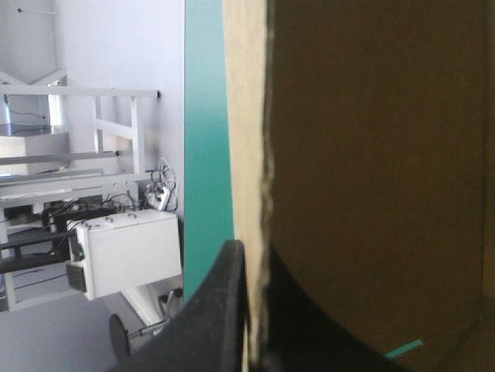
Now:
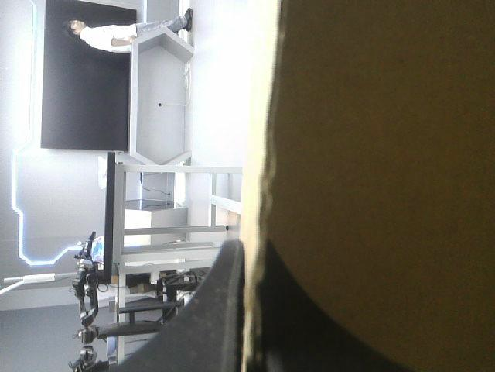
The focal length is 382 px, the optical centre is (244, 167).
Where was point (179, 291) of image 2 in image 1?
[69, 221]
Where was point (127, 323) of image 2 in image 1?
[12, 258]
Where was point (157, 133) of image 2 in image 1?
[20, 46]
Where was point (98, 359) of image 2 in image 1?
out of view
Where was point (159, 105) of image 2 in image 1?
[19, 10]
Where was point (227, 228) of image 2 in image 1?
[117, 153]
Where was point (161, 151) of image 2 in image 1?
[27, 68]
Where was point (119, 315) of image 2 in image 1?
[2, 251]
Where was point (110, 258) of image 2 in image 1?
out of view
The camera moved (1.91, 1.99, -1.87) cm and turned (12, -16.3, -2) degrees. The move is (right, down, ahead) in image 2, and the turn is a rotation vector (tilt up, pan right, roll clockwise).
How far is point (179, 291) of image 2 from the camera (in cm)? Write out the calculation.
Same point in image 1: (69, 221)
Lens distortion: small
Corrected for the turn = (69, 221) rotated by (-12, 16.3, 2) degrees = (180, 294)
Parallax in y = 294 - 291 = 3 px, too small to triangulate
Depth ≈ 302.0 cm
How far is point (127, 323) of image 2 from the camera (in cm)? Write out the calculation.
Same point in image 1: (12, 258)
Lens distortion: small
Corrected for the turn = (12, 258) rotated by (-12, 16.3, 2) degrees = (128, 325)
Parallax in y = 325 - 323 = 2 px, too small to triangulate
Depth ≈ 255.2 cm
